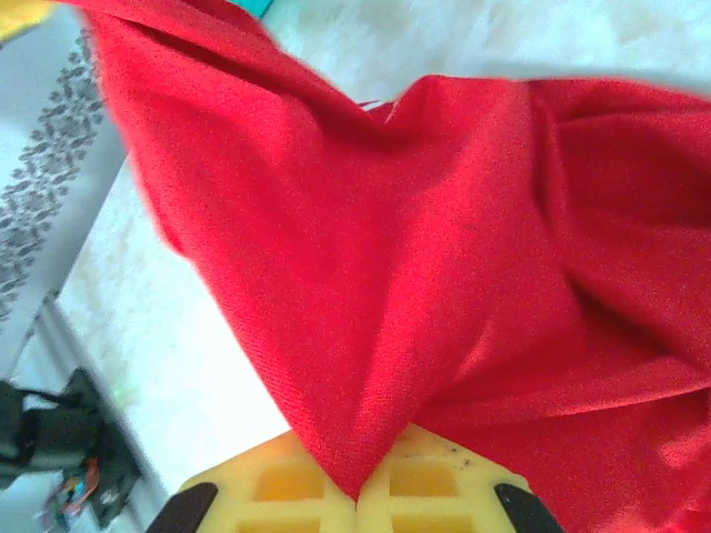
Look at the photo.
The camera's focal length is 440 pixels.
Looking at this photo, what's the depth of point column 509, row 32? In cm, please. 30.2
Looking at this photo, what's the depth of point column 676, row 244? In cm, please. 19.2
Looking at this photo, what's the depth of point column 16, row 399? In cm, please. 40.2
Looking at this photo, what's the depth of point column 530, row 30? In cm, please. 29.2
